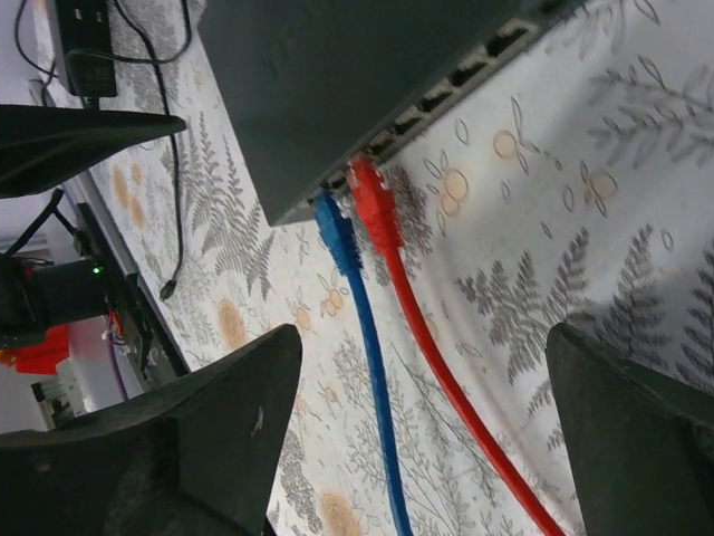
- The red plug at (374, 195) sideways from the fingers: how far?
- 1.8 centimeters to the left.
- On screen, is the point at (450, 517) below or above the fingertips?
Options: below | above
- below
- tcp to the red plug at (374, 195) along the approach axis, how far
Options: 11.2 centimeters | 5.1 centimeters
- 5.1 centimeters
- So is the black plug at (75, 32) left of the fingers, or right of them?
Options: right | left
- left
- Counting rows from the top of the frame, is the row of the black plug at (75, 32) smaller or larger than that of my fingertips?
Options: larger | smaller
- smaller
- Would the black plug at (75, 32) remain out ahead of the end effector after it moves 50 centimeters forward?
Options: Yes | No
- No
